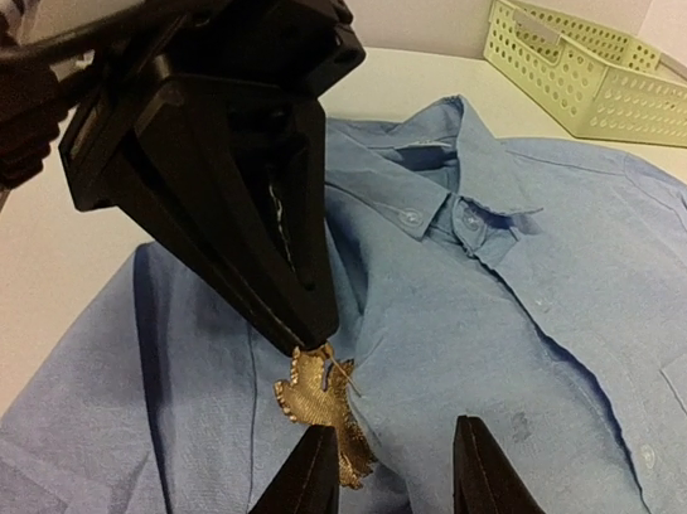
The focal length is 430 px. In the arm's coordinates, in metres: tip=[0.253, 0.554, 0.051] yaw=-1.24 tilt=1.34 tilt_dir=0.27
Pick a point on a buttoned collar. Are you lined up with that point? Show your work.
Buttoned collar: at (366, 168)
Where the gripper would land if it went straight down: (361, 491)
Offset right in the picture ≈ -0.005 m
Offset up in the picture ≈ 0.170 m
Picture right, in the arm's axes = (cos(yaw), sin(yaw)) = (cos(-1.24), sin(-1.24)) = (0.325, -0.946)
Picture up, in the arm's axes = (-sin(yaw), cos(yaw)) = (0.946, 0.325)
Move = offset right × picture right + offset up × picture up = -0.005 × (0.325, -0.946) + 0.170 × (0.946, 0.325) = (0.159, 0.060) m
Goal = tip + move = (0.253, 0.554) + (0.159, 0.060) = (0.412, 0.614) m
Length of the move = √(0.159² + 0.060²) = 0.170 m
Lined up (within 0.02 m)? 0.170 ≥ 0.02, so no
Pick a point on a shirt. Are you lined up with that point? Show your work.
Shirt: at (545, 287)
Where the gripper would land if it went straight down: (361, 491)
Offset right in the picture ≈ 0.093 m
Offset up in the picture ≈ 0.104 m
Picture right, in the arm's axes = (cos(yaw), sin(yaw)) = (cos(-1.24), sin(-1.24)) = (0.325, -0.946)
Picture up, in the arm's axes = (-sin(yaw), cos(yaw)) = (0.946, 0.325)
Move = offset right × picture right + offset up × picture up = 0.093 × (0.325, -0.946) + 0.104 × (0.946, 0.325) = (0.129, -0.054) m
Goal = tip + move = (0.253, 0.554) + (0.129, -0.054) = (0.382, 0.500) m
Length of the move = √(0.129² + (-0.054)²) = 0.140 m
Lined up (within 0.02 m)? 0.140 ≥ 0.02, so no
